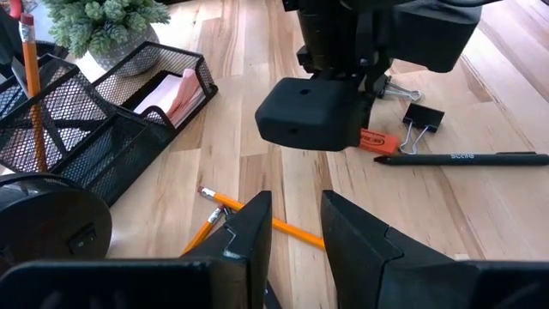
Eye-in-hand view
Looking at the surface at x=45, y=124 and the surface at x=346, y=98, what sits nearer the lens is the surface at x=346, y=98.
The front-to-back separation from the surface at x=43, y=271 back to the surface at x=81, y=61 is 409 mm.
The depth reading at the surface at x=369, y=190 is 248 mm.
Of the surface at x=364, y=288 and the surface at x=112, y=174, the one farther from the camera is the surface at x=112, y=174.
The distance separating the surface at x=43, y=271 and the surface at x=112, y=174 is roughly 268 mm.
